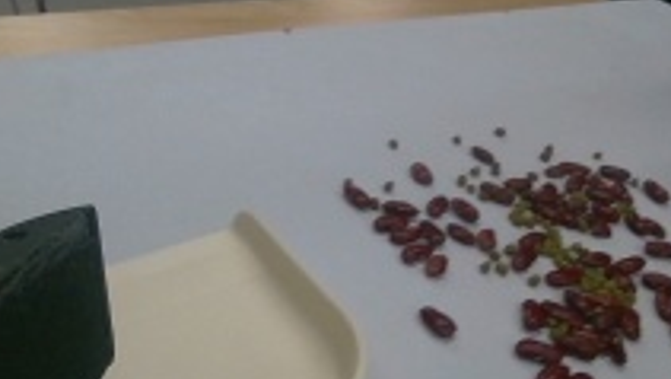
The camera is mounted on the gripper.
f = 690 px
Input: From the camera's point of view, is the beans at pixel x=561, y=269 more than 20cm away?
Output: yes
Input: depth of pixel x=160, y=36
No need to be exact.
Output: 46cm
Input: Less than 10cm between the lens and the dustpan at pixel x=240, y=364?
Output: no
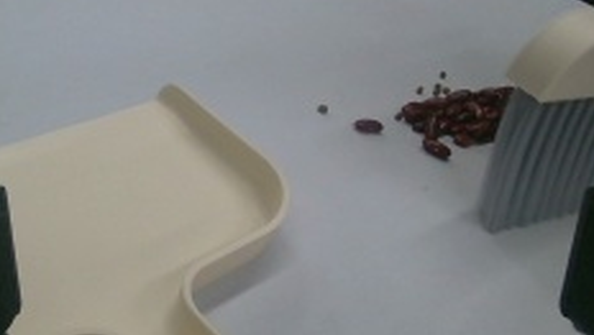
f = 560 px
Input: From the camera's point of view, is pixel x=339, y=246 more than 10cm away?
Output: yes
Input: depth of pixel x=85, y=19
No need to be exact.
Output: 32cm
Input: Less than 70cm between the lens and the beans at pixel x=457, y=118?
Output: yes
